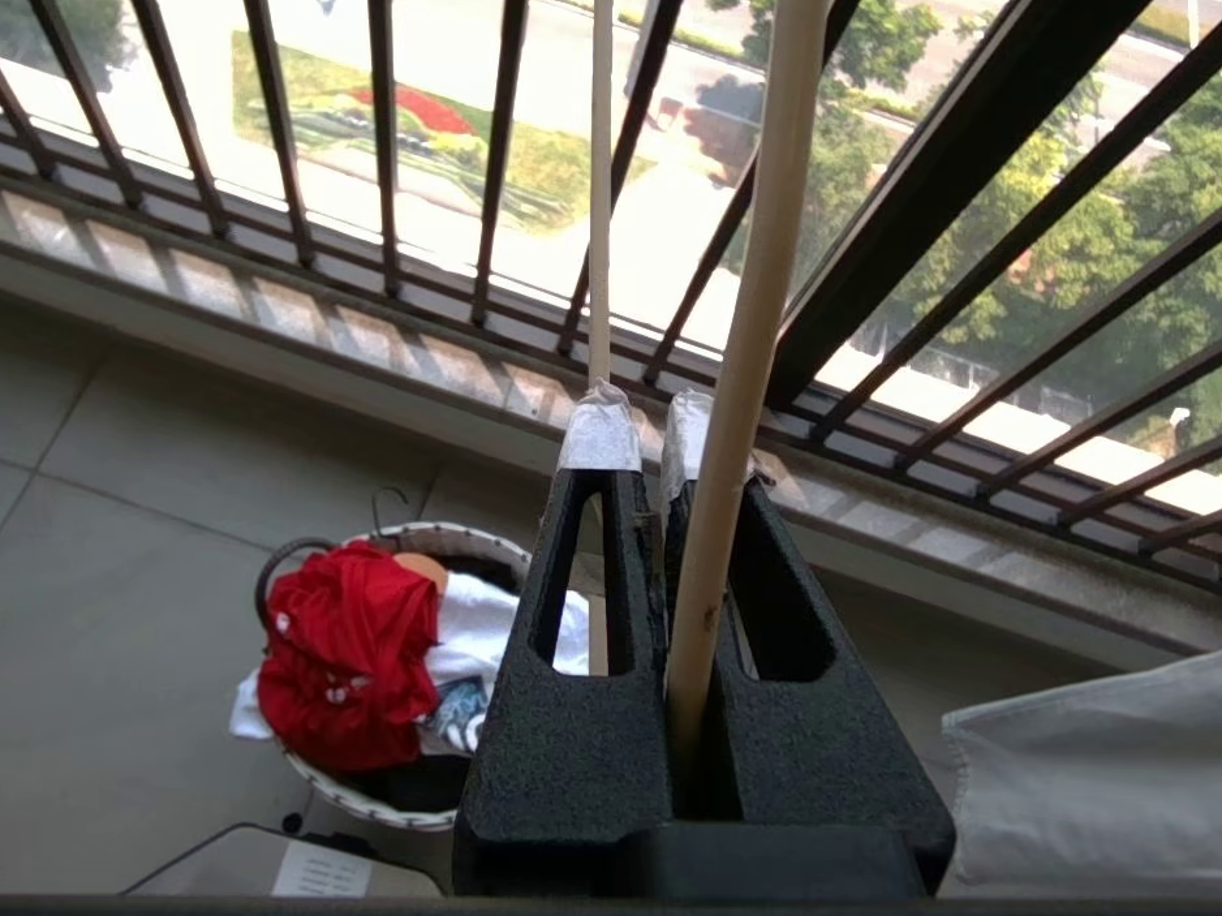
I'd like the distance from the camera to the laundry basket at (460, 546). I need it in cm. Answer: 105.6 cm
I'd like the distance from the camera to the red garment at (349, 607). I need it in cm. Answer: 89.2 cm
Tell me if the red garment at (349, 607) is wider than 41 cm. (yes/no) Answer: no
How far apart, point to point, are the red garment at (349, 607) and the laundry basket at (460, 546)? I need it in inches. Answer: 7.7 in
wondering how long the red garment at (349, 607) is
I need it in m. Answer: 0.246 m
